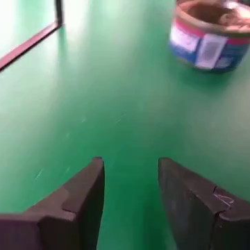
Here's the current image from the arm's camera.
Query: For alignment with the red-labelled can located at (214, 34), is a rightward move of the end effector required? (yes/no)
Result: Yes.
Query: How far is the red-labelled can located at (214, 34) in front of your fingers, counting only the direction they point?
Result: 12.2 centimeters.
